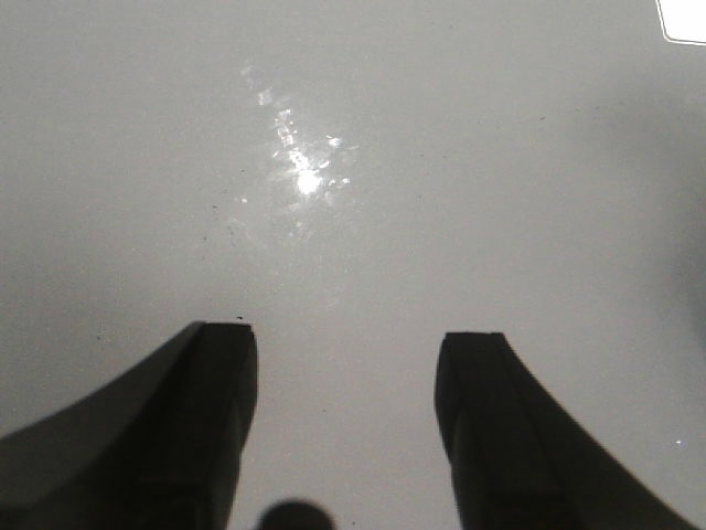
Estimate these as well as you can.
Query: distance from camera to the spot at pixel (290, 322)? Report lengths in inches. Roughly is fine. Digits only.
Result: 12
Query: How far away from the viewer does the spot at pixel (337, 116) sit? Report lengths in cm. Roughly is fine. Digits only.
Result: 35
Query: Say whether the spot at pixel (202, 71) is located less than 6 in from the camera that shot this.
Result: No
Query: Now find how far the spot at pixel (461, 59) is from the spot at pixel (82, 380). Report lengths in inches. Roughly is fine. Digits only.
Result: 12
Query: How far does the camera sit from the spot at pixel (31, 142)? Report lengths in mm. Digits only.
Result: 333
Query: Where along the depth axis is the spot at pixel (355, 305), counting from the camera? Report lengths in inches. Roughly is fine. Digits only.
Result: 12
